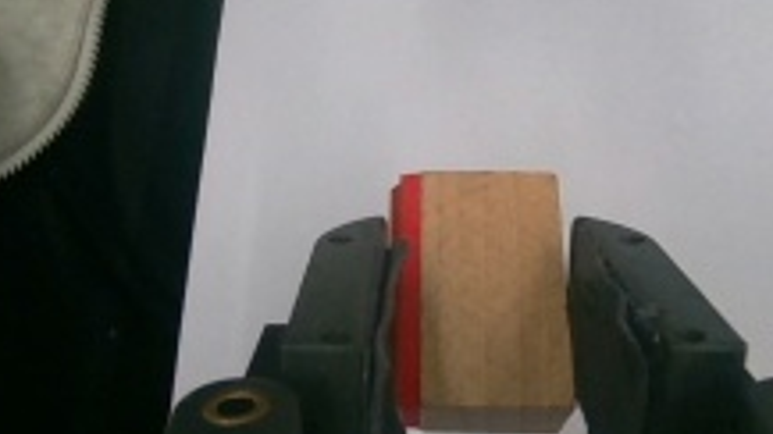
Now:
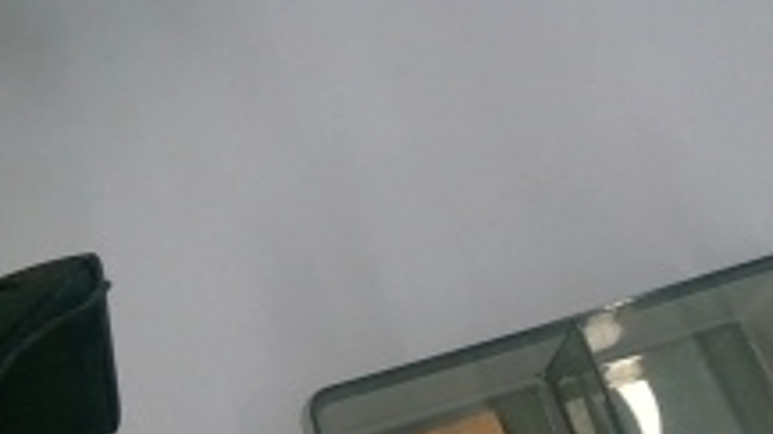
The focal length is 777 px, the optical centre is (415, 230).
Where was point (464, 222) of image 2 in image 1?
out of view
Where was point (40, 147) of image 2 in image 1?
out of view
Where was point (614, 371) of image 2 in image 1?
out of view
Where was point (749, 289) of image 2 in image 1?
out of view
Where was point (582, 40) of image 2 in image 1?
out of view
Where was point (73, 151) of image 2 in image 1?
out of view
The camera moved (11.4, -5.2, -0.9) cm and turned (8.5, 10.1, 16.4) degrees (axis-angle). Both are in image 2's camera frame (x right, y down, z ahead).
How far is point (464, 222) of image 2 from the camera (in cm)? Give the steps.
Same point in image 1: out of view, so can't triangulate
Depth ~ 24.1 cm
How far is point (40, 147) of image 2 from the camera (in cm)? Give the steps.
Same point in image 1: out of view, so can't triangulate
Depth ~ 24.6 cm
